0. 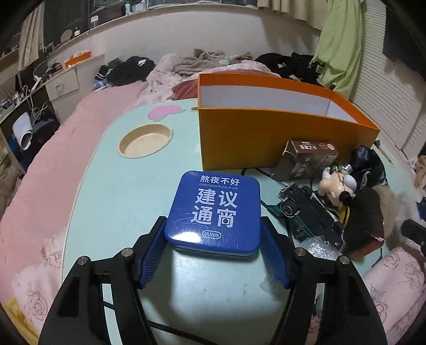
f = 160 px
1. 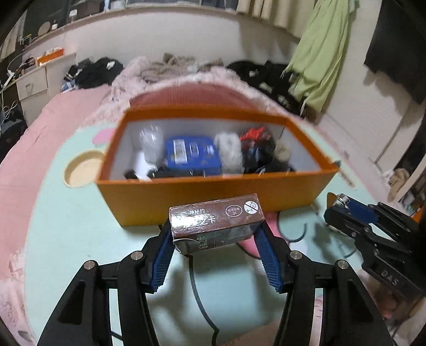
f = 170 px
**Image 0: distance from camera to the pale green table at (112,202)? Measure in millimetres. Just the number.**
142

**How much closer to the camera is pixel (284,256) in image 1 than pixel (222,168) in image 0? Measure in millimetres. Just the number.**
94

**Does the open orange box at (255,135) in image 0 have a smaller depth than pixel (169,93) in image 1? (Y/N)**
Y

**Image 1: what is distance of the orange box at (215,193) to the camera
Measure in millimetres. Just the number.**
140

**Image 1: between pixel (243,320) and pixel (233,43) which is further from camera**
pixel (233,43)

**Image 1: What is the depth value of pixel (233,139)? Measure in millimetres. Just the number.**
217

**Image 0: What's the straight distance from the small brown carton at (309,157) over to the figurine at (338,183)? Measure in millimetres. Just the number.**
39

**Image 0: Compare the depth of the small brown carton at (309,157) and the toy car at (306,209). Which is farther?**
small brown carton

